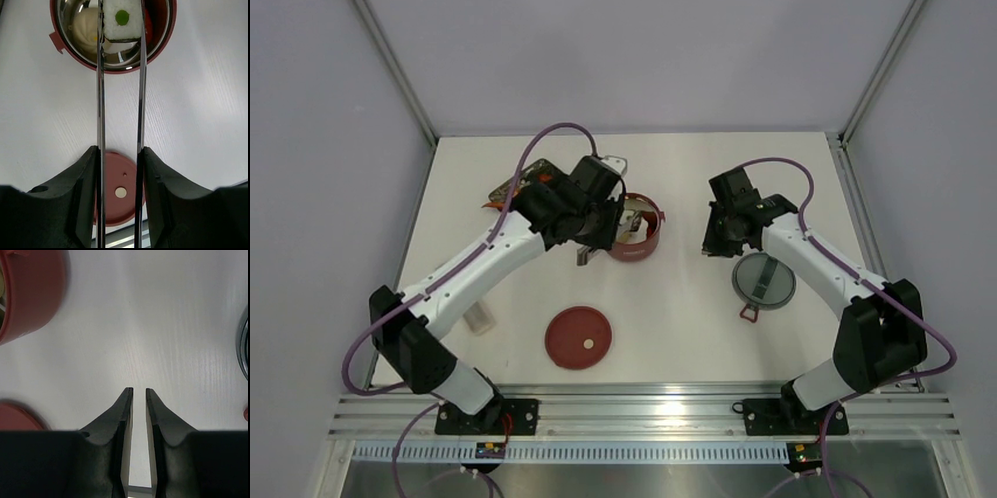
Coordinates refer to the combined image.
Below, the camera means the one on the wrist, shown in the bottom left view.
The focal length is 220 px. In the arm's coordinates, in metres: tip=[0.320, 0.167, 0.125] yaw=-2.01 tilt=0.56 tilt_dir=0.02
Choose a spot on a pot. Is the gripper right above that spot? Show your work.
Pot: at (30, 294)
Spot straight below the gripper: (167, 345)
Error right in the image ≈ -0.107 m
Error up in the image ≈ 0.060 m
Image right, in the arm's axes = (cos(yaw), sin(yaw)) = (cos(-2.01), sin(-2.01)) = (-0.425, -0.905)
Image up, in the arm's axes = (-sin(yaw), cos(yaw)) = (0.905, -0.425)
Move = error right · image right + error up · image up = -0.107 · (-0.425, -0.905) + 0.060 · (0.905, -0.425) = (0.100, 0.071) m
New position = tip + move = (0.320, 0.167) + (0.100, 0.071) = (0.420, 0.238) m
Distance to move = √(0.100² + 0.071²) = 0.123 m
Lined up (within 0.02 m)? 0.123 ≥ 0.02, so no
